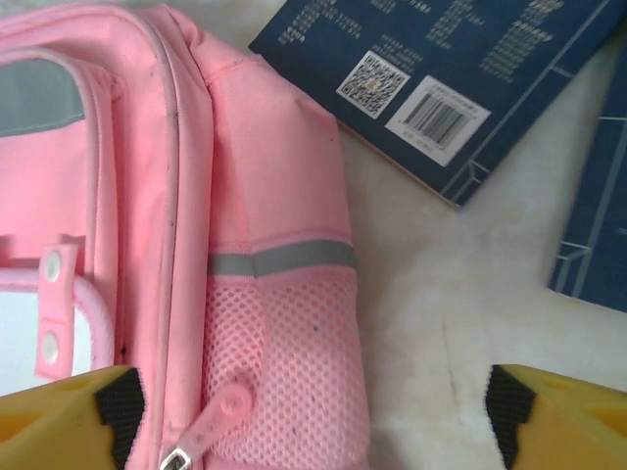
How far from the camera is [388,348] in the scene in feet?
0.551

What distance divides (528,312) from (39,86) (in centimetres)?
22.4

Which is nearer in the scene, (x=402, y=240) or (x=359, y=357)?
(x=359, y=357)

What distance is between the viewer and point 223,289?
0.154 metres

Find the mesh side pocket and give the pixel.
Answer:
(294, 362)

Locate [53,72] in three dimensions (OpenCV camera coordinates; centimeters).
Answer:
(-10.9, -6.9, 15.9)

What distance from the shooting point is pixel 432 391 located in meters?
0.159

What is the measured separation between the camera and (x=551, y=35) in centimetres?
15.7

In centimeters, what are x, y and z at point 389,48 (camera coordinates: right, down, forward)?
(3.5, -8.9, 17.8)

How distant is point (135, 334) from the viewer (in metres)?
0.149

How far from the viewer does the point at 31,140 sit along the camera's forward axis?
0.163 meters

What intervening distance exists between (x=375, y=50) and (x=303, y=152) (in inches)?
2.85

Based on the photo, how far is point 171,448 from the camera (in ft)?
0.450

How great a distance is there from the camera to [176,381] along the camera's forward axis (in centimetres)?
13.8

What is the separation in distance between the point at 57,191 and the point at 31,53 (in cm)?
6.2

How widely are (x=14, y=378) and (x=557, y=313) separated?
225 mm

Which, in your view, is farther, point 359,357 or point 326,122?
point 326,122
